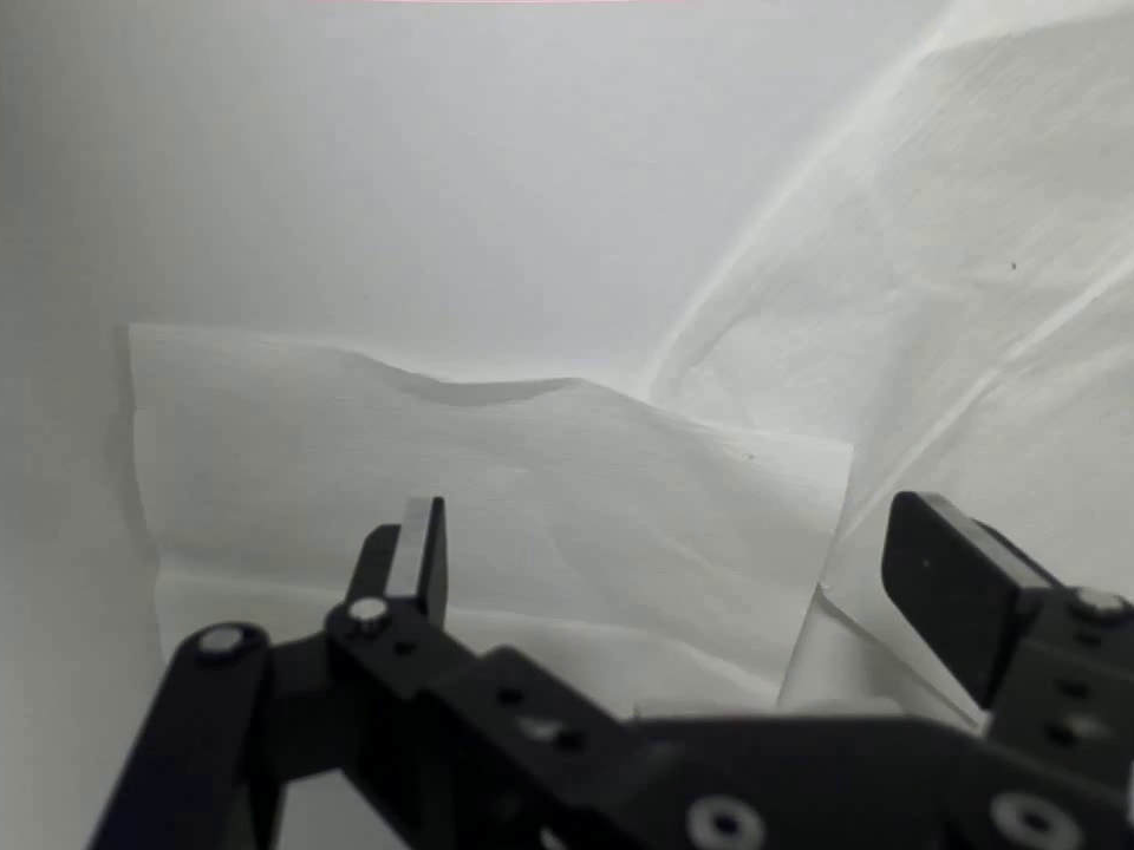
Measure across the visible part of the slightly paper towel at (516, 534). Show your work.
Actual size ≈ 20.3 cm
Edge pixels: (139, 481), (817, 577)
Size in pixels = √((817 − 139)² + (577 − 481)²) = 685 px
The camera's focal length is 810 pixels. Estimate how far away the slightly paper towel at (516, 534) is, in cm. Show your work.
Depth = focal length × actual size / size in pixels = 810 × 20.3 / 685 = 24.0 cm
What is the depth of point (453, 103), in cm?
19.5
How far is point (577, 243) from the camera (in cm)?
20.5
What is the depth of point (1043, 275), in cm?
19.3
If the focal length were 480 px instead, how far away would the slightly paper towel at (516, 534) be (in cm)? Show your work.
Depth = focal length × actual size / size in pixels = 480 × 20.3 / 685 = 14.2 cm
